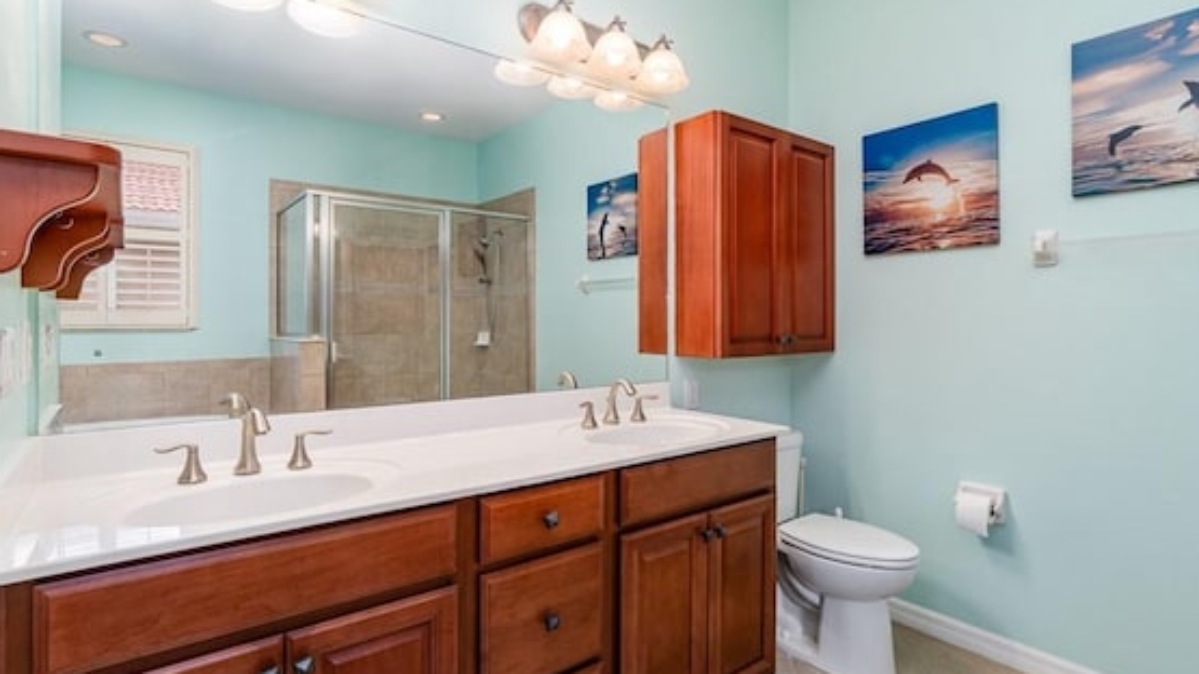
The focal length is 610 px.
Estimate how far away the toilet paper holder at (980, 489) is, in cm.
215.0
